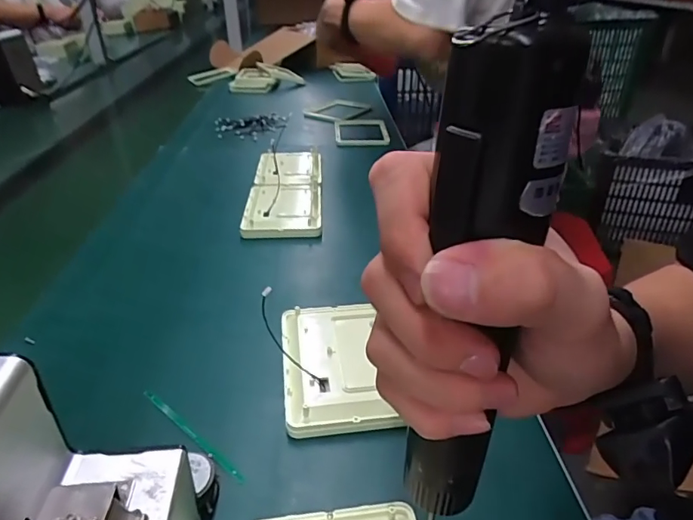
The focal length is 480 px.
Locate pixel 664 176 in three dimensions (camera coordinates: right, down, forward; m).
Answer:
(1.080, -0.283, 1.644)

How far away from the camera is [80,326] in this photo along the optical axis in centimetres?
45.2

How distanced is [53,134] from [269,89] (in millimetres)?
539

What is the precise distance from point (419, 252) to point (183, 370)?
1.035ft

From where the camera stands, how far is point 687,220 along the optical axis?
1.656 m

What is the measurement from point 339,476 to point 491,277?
230mm

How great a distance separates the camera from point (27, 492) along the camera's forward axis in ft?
0.724

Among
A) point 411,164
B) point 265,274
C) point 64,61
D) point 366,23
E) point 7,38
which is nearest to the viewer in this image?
point 411,164

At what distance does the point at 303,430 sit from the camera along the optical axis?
34.1 cm

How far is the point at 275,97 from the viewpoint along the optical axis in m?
1.214

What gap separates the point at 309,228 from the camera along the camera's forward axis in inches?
23.08

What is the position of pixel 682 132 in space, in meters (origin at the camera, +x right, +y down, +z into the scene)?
(1.293, -0.490, 1.868)

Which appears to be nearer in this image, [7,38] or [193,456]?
[193,456]

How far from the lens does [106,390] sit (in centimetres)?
38.6

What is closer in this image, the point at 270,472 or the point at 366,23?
the point at 270,472

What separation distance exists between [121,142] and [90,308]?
1.479 meters

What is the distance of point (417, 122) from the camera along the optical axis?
1277 mm

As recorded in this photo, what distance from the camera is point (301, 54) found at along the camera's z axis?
138.1 cm

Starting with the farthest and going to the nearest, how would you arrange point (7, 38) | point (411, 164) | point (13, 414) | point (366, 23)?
point (7, 38)
point (366, 23)
point (13, 414)
point (411, 164)

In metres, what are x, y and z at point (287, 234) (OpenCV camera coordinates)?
(-0.071, -0.030, 0.583)

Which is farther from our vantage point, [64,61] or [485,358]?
[64,61]

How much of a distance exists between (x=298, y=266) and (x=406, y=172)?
38.5 cm

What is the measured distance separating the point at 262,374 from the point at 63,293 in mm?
245
